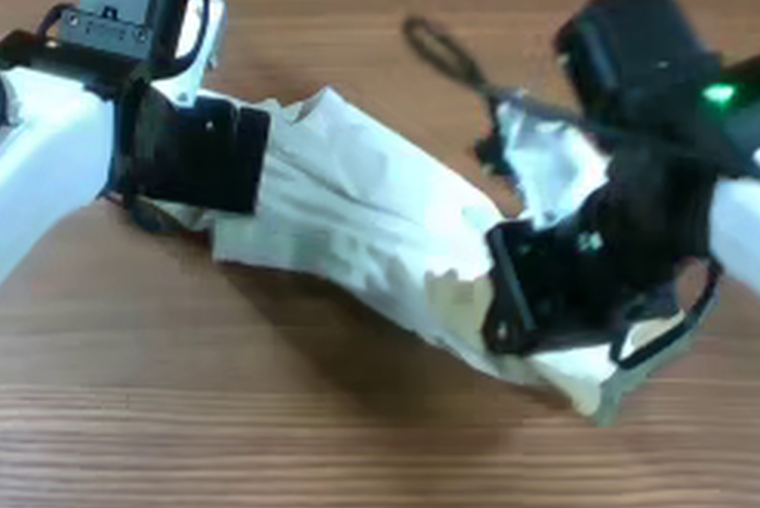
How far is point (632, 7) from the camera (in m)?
0.647
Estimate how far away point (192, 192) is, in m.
0.848
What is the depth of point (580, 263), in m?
0.697
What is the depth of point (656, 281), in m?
0.684
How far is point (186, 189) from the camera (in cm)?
84.9
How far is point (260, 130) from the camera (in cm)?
87.1
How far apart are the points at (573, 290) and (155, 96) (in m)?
0.232
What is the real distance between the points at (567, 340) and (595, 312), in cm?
2.0
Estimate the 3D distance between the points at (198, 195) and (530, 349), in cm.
24.1
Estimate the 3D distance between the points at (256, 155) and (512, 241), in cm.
21.0
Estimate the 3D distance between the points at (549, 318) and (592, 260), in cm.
3.8
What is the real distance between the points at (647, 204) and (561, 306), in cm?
13.0
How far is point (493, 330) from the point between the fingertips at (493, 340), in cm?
1.2
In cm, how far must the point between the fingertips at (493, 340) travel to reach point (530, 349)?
9.7
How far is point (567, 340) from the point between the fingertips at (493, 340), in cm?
9.8
